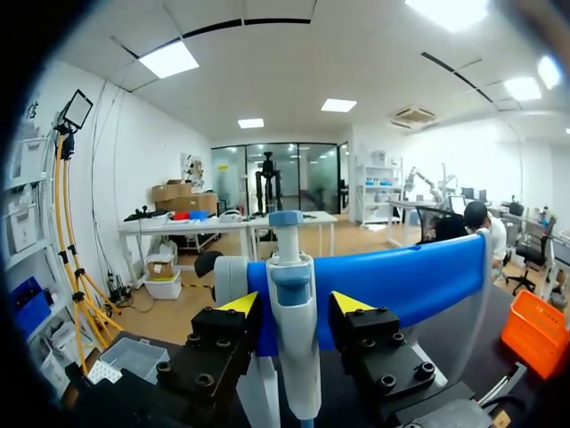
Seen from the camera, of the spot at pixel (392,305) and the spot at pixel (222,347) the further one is the spot at pixel (392,305).
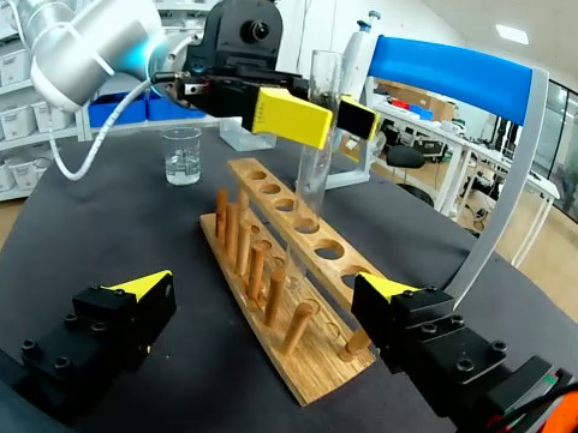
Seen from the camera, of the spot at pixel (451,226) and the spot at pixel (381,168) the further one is the spot at pixel (381,168).
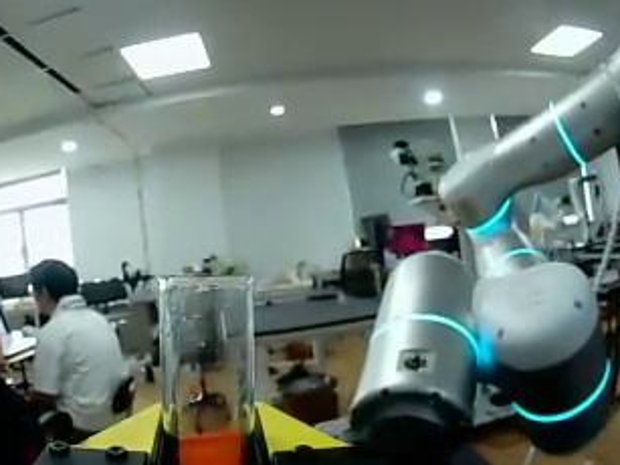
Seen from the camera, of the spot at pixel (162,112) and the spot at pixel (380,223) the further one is the spot at pixel (380,223).
